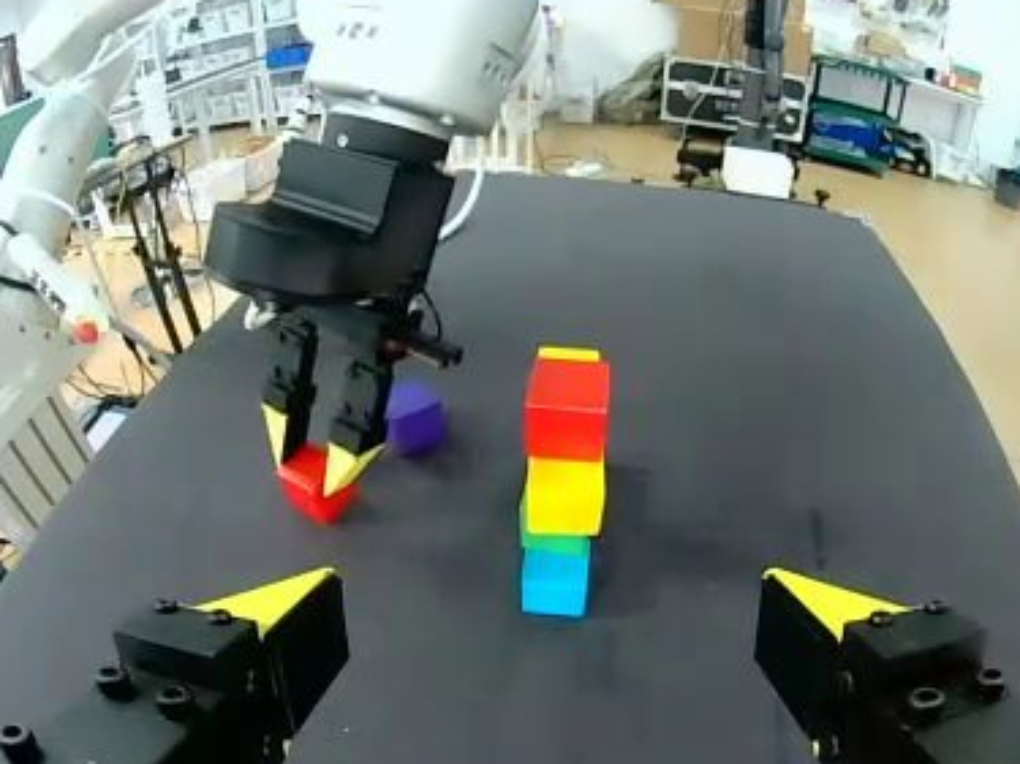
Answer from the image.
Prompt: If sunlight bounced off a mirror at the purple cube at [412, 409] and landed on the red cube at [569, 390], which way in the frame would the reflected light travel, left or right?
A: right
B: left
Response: A

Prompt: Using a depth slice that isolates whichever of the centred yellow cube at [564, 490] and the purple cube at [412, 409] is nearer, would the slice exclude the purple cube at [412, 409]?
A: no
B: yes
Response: B

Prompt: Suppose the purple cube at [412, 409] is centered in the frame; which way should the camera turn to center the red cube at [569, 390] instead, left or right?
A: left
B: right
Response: B

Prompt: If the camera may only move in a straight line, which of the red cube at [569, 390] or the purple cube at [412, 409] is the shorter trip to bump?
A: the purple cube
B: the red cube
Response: B

